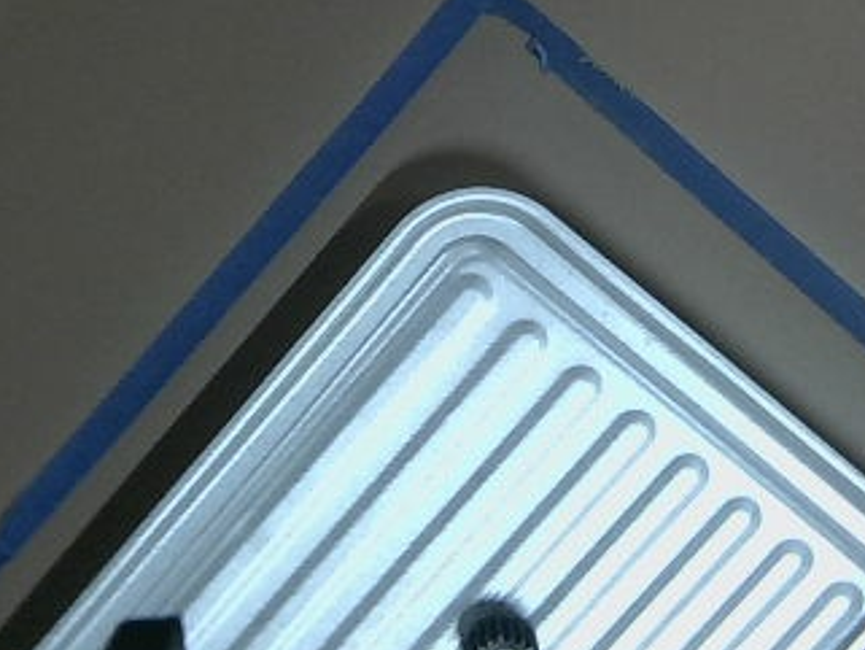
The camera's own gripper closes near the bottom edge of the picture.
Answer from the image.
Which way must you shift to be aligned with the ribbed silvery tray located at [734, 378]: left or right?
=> Right!
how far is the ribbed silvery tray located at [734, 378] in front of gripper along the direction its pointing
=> 17.6 centimeters ahead.
